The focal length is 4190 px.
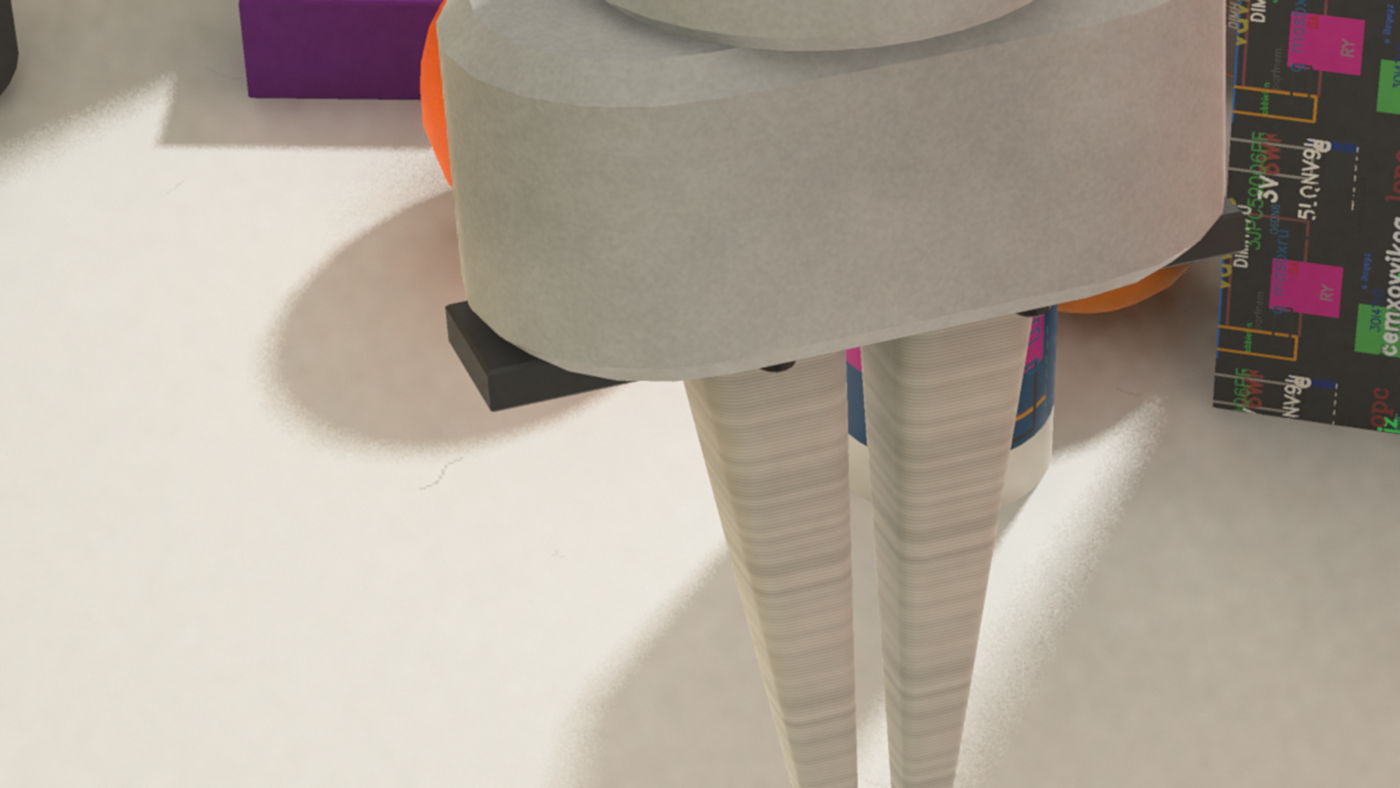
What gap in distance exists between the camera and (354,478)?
0.916 m

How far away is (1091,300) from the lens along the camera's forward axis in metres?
0.936

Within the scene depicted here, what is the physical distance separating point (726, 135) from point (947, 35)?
2.9 cm

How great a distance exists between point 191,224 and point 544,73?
0.509 m

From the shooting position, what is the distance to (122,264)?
981mm

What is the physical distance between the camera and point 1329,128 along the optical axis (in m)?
0.875

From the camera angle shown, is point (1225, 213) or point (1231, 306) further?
point (1231, 306)

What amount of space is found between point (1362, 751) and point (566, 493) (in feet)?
0.602

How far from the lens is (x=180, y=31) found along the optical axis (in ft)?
3.476

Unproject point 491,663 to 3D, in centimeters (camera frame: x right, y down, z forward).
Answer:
(-4.3, 5.6, 86.7)

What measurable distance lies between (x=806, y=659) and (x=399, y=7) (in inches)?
19.02

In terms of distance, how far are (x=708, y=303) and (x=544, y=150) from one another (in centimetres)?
2.7

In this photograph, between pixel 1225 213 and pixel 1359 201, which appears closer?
pixel 1225 213

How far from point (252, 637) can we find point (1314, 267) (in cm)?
23.9

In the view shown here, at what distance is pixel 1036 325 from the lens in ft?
2.887

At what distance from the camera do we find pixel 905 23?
0.487 m

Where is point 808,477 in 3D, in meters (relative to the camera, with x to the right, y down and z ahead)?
(0.014, 0.011, 0.541)

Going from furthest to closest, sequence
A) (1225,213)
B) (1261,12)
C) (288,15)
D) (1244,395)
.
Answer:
(288,15) → (1244,395) → (1261,12) → (1225,213)

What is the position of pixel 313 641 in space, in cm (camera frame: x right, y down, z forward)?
(-8.1, 5.2, 87.4)

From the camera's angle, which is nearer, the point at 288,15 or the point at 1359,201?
the point at 1359,201

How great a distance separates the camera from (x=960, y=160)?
50.5 centimetres

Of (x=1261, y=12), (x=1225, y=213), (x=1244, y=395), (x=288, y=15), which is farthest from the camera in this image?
(x=288, y=15)

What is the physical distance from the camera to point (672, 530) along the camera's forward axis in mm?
900
